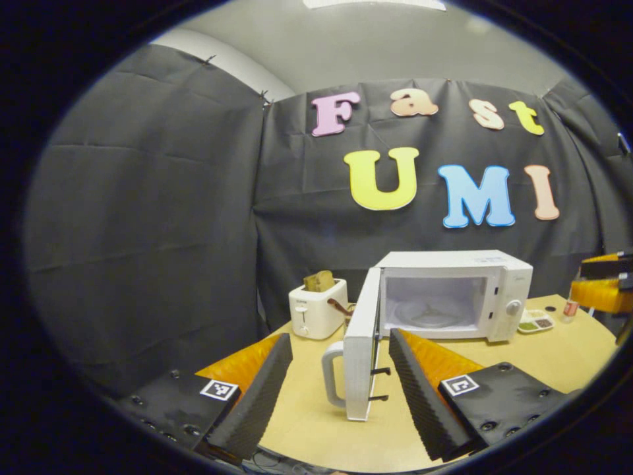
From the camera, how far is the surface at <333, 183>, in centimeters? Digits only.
95.9
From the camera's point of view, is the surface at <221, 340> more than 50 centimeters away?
Yes
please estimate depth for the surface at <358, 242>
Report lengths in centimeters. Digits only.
91.2
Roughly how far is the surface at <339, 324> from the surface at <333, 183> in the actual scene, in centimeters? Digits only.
69.1
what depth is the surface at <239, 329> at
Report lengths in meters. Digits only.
0.875
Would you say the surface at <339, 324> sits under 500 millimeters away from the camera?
No
